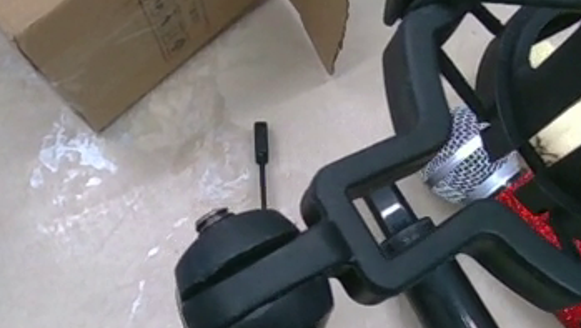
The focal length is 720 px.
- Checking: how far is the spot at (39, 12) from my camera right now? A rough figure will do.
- It's roughly 29 cm from the lens.
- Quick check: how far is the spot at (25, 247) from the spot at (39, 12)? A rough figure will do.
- Approximately 15 cm.
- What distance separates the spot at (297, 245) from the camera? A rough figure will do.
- Estimated at 9 cm.
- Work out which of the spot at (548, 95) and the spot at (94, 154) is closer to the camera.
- the spot at (548, 95)
